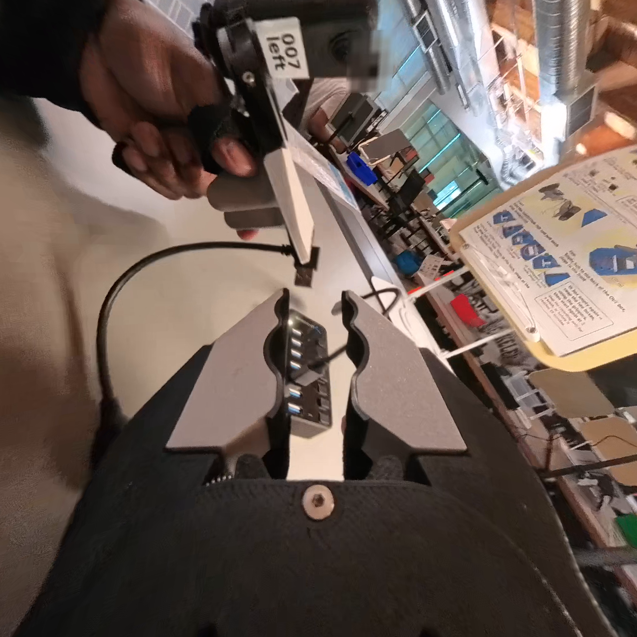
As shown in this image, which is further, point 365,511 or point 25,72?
point 25,72

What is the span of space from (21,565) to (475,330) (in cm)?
232.2

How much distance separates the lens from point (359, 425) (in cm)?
7.2

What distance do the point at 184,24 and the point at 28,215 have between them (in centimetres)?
43.6

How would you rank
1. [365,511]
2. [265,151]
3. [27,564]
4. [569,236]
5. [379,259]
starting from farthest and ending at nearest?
1. [379,259]
2. [569,236]
3. [265,151]
4. [27,564]
5. [365,511]

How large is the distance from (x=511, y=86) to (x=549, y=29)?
9.942 ft

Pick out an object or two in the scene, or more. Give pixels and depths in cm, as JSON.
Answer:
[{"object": "hub", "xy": [310, 405], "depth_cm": 20.4}, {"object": "white stand", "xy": [479, 342], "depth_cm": 48.8}]

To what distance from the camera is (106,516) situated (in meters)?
0.051

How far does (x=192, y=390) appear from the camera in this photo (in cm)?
7.8

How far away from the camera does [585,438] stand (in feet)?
5.183

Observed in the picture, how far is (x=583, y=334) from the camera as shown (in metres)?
0.398

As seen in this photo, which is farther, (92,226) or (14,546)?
(92,226)

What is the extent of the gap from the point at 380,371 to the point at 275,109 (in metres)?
0.155

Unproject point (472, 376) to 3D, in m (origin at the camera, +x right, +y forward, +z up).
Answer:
(0.890, 1.547, -0.337)

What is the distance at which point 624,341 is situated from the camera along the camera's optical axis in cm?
37.5

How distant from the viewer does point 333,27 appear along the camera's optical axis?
0.175 meters

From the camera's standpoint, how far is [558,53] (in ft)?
8.803

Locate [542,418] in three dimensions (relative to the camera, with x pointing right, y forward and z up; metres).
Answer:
(1.463, 1.742, -0.652)
